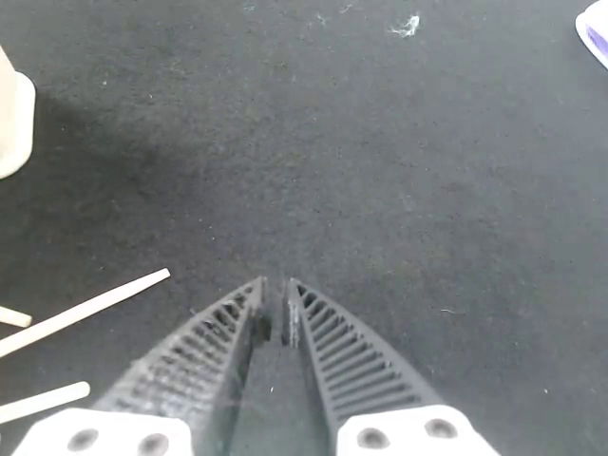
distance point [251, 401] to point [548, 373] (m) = 0.121
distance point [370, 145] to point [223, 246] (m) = 0.094
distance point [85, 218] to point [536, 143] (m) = 0.232
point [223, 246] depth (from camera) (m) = 0.195
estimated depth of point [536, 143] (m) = 0.234
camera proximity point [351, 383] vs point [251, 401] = point [351, 383]
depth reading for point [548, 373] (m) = 0.177
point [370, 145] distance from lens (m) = 0.228
